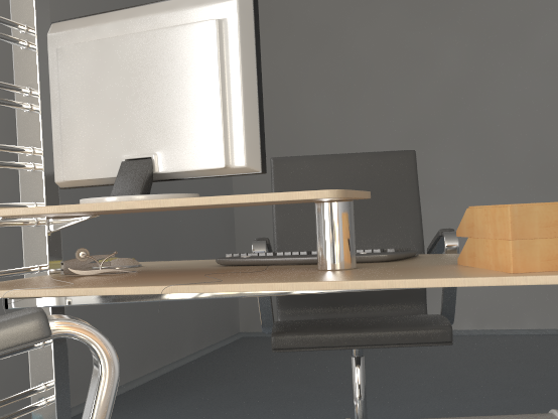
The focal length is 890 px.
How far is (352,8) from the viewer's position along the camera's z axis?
6161mm

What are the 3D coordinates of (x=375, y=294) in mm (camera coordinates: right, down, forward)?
(309, 275, 2884)

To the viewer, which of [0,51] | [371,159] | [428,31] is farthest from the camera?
[428,31]

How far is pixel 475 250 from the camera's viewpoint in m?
1.70

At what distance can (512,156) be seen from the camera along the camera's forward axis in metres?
5.89

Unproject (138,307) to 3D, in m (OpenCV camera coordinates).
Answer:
(-0.75, 0.52, 4.74)

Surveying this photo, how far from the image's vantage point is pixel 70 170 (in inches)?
75.7

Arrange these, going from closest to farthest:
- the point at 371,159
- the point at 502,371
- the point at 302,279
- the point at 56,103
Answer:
the point at 302,279 < the point at 56,103 < the point at 371,159 < the point at 502,371

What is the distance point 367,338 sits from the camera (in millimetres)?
2388

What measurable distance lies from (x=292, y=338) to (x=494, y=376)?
2360 mm

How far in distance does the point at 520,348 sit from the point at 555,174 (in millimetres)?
1235

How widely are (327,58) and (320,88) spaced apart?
205 mm

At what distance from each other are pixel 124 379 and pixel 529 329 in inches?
109

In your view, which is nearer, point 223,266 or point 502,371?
point 223,266

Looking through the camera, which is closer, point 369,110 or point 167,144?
point 167,144

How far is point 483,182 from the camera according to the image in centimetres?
594

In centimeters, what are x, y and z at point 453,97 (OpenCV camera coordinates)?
(116, -74, 598)

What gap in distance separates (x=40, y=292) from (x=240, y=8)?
2.19 feet

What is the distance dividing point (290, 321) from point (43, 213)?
3.32 ft

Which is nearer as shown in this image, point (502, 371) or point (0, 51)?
point (0, 51)

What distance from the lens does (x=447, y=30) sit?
5.99 meters

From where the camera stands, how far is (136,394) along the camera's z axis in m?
4.39

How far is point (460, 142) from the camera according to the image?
5.97 metres
